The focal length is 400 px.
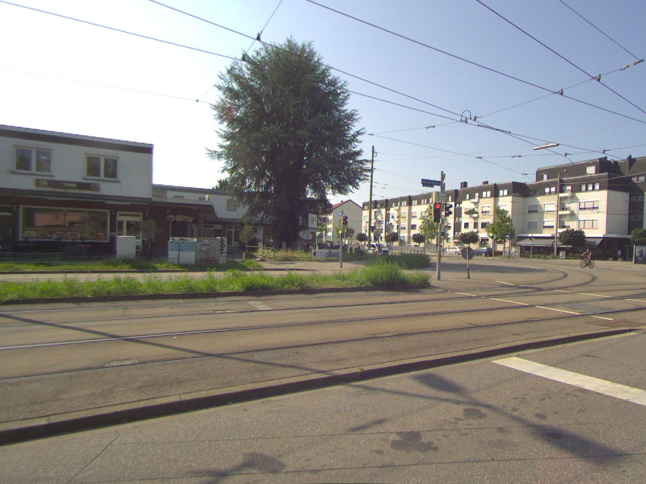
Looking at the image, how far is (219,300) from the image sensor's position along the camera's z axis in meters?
9.64

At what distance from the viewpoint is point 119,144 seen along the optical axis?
82.4 ft

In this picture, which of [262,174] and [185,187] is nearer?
[262,174]

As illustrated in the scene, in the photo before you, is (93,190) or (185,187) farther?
(185,187)

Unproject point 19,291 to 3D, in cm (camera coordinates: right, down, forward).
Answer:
(-648, 102, 898)

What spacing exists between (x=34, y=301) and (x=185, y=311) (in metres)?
3.25

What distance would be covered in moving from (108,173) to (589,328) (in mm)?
29959

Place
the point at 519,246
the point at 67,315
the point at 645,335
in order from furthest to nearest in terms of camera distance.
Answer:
the point at 519,246, the point at 67,315, the point at 645,335

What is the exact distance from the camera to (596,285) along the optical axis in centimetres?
1536

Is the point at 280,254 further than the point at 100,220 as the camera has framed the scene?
No

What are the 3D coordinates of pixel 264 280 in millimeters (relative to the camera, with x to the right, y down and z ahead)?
(-1650, 1069, 11440)

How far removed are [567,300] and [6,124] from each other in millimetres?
28016

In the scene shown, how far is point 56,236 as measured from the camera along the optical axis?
1006 inches

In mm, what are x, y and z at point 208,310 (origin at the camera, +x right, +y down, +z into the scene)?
(-2337, 1347, 8326)

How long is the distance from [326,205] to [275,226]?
17.3ft

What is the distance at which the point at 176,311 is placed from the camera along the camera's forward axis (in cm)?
830

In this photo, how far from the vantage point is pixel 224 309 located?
846cm

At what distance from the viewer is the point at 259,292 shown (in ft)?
36.1

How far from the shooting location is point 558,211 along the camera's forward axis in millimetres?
62353

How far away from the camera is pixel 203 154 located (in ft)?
124

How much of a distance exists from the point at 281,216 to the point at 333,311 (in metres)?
29.1

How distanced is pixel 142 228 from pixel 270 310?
2203 cm

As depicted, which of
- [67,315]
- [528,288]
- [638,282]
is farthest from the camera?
[638,282]
